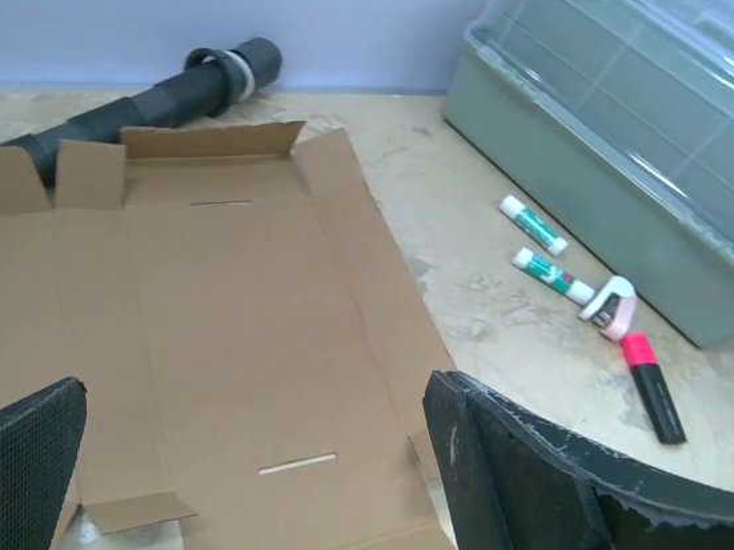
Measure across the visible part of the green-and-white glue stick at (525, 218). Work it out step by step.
Real size ≈ 8.1 cm
Edges: (504, 200), (562, 250)
Size in the image = √((562 − 504)² + (250 − 200)²) = 77 px
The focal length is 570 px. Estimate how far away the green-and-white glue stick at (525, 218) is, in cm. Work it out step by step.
Depth = focal length × real size ÷ size in the image = 570 × 8.1 ÷ 77 = 60.0 cm
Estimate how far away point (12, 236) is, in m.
0.473
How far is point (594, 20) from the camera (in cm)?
52.8
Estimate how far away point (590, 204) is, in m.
0.592
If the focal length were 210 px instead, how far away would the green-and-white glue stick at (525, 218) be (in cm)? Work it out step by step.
Depth = focal length × real size ÷ size in the image = 210 × 8.1 ÷ 77 = 22.1 cm
